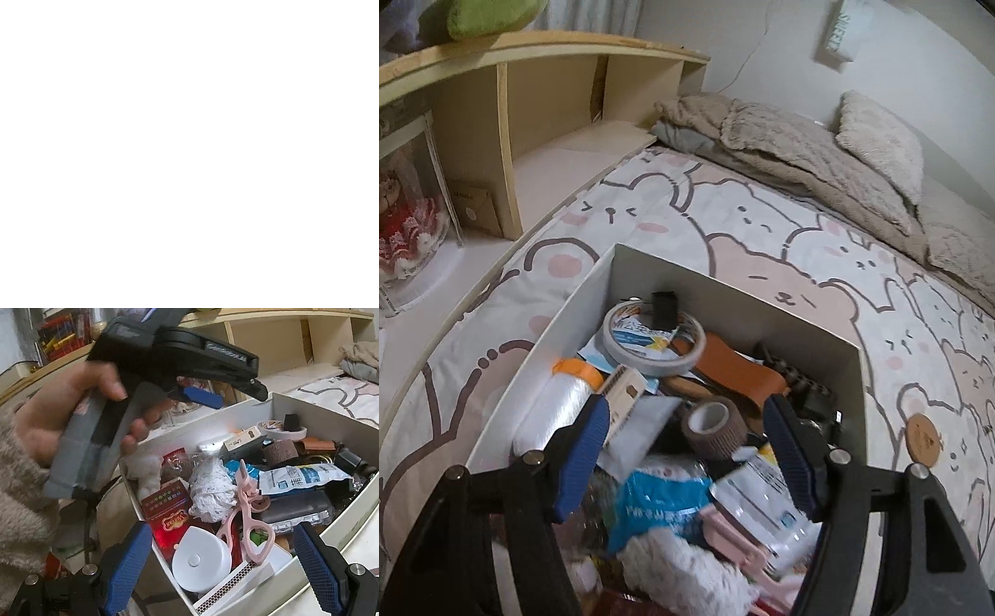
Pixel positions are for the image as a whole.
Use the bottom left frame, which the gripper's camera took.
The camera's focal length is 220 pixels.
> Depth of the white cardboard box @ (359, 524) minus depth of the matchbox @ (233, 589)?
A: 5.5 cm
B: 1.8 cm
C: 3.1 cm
A
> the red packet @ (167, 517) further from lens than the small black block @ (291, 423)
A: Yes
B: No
B
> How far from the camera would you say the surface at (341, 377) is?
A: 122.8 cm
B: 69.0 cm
B
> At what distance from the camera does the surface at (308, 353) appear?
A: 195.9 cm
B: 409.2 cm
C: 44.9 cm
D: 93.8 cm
D
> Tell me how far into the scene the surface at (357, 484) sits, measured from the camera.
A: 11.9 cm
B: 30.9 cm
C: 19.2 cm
C
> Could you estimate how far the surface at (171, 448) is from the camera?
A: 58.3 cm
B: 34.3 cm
B
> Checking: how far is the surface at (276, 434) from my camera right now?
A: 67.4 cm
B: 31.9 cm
B
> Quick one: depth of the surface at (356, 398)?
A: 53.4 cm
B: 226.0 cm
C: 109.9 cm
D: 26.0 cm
A
